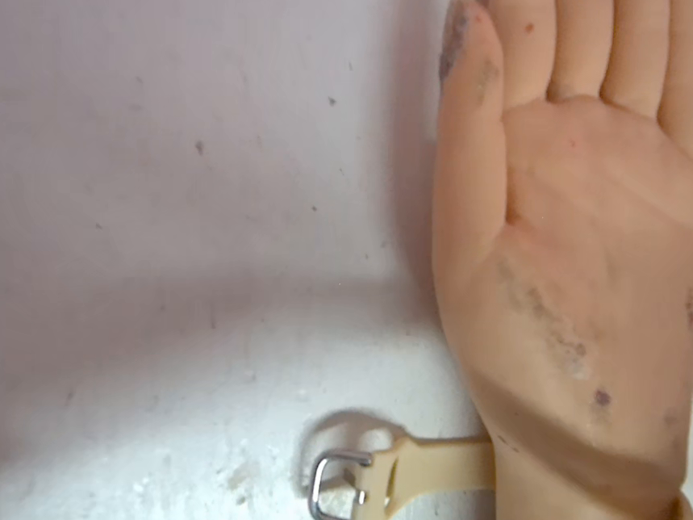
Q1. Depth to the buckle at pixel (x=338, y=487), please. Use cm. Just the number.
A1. 15

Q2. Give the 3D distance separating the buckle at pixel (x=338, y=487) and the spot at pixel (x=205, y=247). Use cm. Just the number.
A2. 7

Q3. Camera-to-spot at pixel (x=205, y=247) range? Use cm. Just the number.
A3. 12

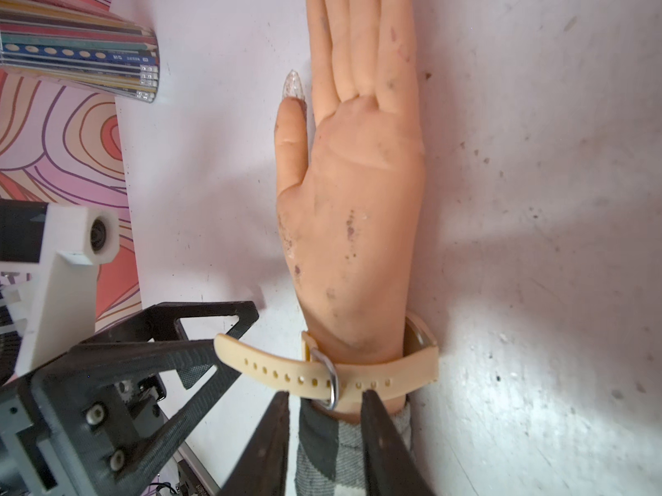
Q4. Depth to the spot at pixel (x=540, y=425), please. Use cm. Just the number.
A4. 11

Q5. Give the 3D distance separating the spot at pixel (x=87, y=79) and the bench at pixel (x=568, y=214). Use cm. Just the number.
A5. 46

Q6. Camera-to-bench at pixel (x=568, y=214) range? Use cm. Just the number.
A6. 9

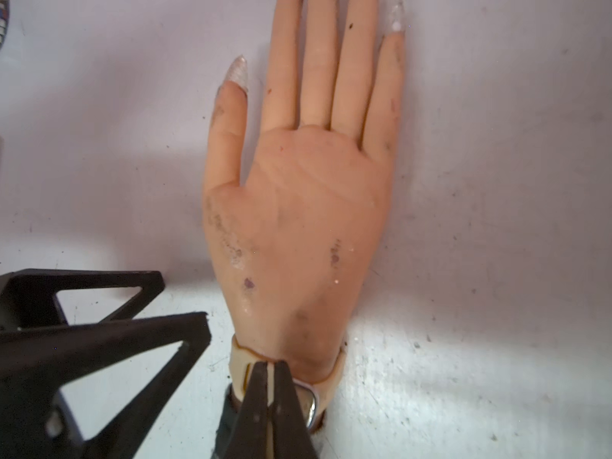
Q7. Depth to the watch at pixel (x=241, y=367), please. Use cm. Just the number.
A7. 12

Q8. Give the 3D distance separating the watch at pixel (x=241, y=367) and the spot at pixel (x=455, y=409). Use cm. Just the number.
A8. 10

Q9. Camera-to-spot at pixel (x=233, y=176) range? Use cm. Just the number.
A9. 13

